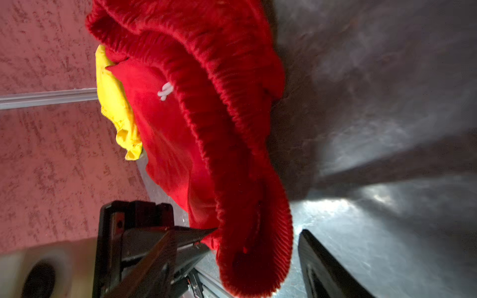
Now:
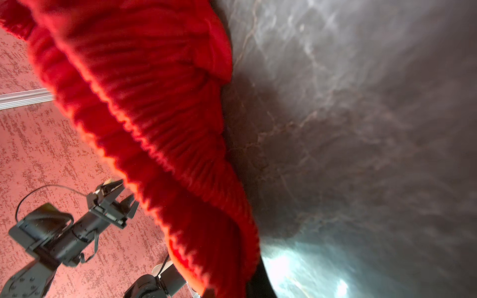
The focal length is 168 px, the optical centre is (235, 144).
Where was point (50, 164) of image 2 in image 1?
[61, 162]
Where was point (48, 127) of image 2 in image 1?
[63, 127]
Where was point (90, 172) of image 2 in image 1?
[98, 173]
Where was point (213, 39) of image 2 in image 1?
[280, 74]
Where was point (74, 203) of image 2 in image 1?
[79, 202]
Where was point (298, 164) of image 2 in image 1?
[335, 161]
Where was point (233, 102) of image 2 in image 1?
[285, 116]
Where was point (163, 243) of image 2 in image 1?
hidden
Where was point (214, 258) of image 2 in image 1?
moved
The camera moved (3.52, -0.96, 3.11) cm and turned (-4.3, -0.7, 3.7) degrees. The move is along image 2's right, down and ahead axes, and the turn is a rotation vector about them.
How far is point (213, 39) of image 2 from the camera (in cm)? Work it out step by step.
Same point in image 1: (280, 74)
Lens distortion: small, but non-square pixels can throw off triangulation
Depth by eye: about 6.9 cm
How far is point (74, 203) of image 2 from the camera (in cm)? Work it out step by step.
Same point in image 1: (79, 202)
Lens distortion: small
With the camera's turn undone = (79, 202) rotated by (4.3, 0.7, -3.7) degrees = (90, 197)
Shift in x = 90 - 74 = 16 px
Pixels from centre = 90 - 235 = -145 px
Depth = (focal length * move right - pixels from centre * move ahead) / shift = (168 * 3.52 - (-145) * 3.11) / 16 = (591.36 - (-450.95)) / 16 = 1042.31 / 16 = 65.1 cm
